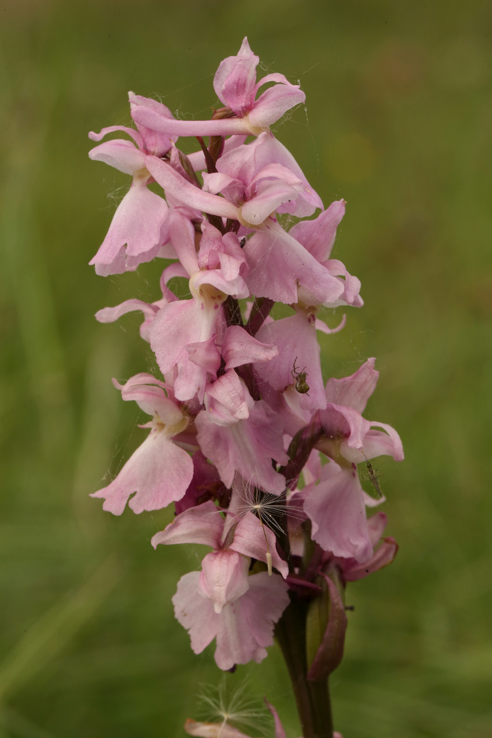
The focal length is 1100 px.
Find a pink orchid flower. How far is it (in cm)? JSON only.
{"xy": [341, 471], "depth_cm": 12.3}
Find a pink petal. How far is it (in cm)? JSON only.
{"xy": [292, 353], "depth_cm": 11.6}
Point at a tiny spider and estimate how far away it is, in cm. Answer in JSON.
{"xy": [372, 476], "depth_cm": 12.1}
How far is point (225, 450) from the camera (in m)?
0.114
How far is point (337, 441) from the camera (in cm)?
12.1
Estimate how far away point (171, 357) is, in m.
0.110
